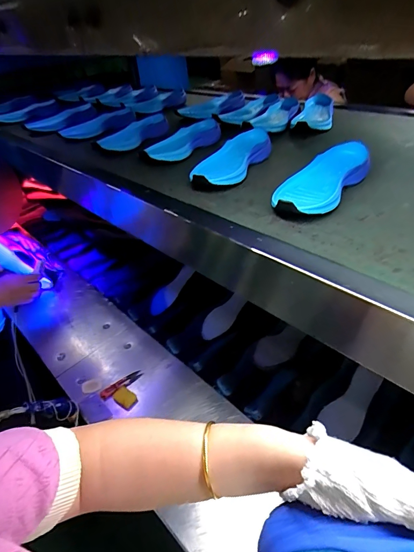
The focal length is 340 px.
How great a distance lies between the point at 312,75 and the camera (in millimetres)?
1590

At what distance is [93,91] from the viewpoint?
162.7cm

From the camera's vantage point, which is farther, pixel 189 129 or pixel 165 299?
pixel 165 299

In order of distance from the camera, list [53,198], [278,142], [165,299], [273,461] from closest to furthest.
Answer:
1. [273,461]
2. [278,142]
3. [165,299]
4. [53,198]

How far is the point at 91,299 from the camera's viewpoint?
3.512 ft

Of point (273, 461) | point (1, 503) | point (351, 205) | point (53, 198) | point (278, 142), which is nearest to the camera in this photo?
point (1, 503)

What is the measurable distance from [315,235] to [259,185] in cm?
20.4

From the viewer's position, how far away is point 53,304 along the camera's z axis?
1067 millimetres

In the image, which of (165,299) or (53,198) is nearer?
(165,299)

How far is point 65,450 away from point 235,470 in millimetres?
150

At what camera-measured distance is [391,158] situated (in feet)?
2.234

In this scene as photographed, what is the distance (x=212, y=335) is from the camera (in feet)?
3.130

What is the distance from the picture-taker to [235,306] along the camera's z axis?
962 mm

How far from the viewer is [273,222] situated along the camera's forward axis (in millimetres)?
514

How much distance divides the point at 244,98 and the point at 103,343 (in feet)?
3.005

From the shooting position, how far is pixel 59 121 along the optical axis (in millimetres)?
1138

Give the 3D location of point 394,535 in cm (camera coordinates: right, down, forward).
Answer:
(12.8, 17.7, 23.6)

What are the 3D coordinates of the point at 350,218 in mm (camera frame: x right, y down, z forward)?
(212, -85, 503)

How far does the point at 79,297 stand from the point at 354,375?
81.6 cm

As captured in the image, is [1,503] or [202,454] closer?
[1,503]

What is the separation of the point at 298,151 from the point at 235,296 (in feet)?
1.341

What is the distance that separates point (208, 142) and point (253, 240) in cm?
47.8

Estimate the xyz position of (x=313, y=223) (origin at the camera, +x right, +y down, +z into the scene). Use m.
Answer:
(0.156, -0.077, 0.498)
